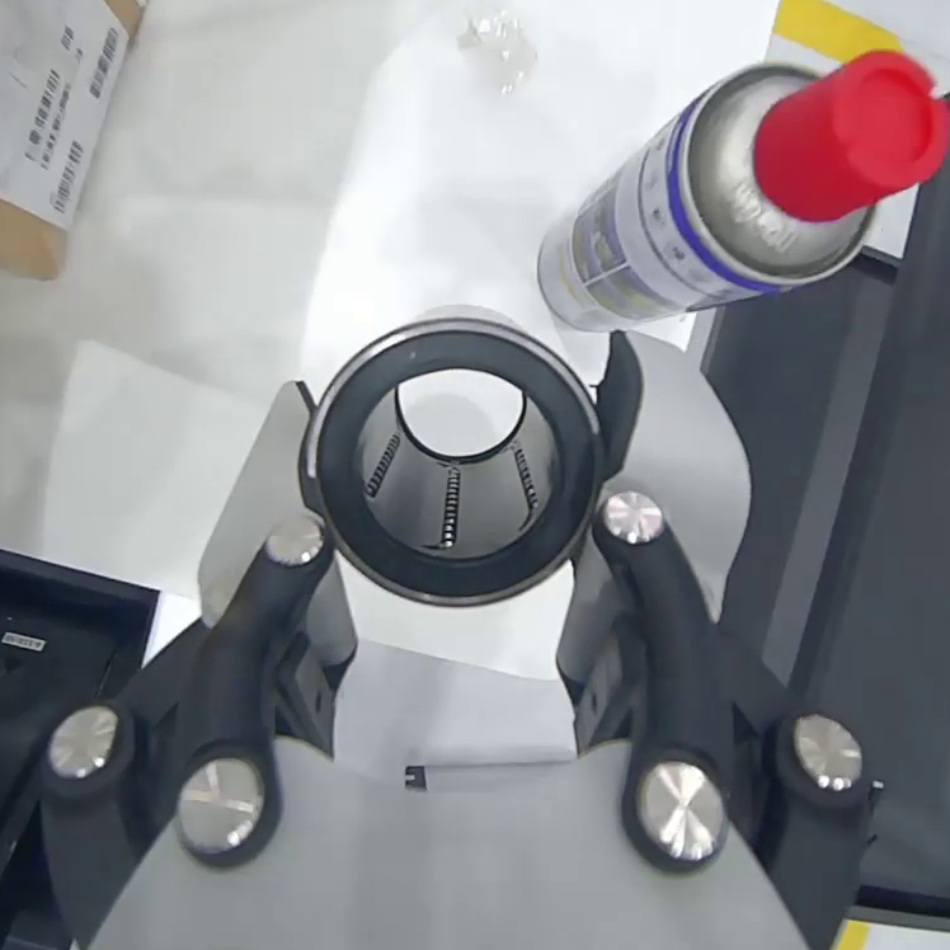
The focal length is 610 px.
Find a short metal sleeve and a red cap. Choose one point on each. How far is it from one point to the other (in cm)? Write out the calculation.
Short metal sleeve: pixel (459, 470), depth ≈ 13.6 cm
Red cap: pixel (849, 135), depth ≈ 12.8 cm
Offset across the image ≈ 11.4 cm
Depth offset = 13.6 − 12.8 = 0.8 cm
Straight-line distance = √(offset across the image² + depth offset²) = √(11.4² + 0.8²) = 11.4 cm
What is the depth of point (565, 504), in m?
0.10
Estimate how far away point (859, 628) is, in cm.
55.0
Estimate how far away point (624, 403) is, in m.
0.10
